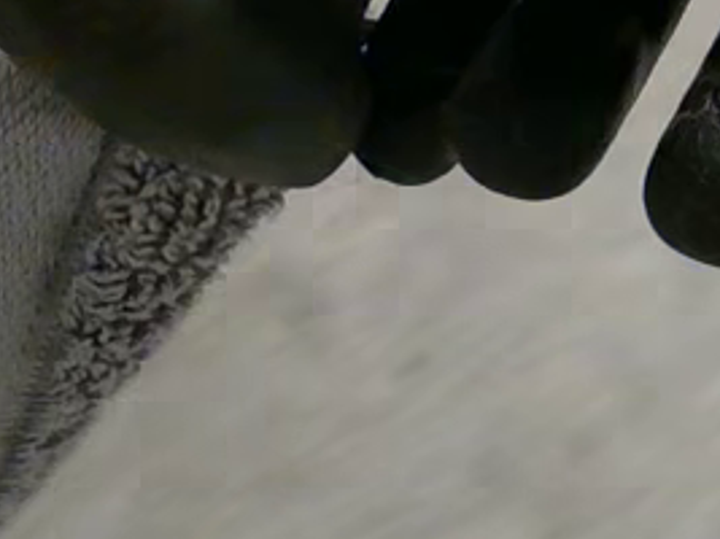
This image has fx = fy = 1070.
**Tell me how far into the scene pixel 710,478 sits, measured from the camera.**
23.8 in.

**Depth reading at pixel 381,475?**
22.5 in.

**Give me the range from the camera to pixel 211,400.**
22.2 in.

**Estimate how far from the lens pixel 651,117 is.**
24.9 in.

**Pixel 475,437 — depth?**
23.0 in.

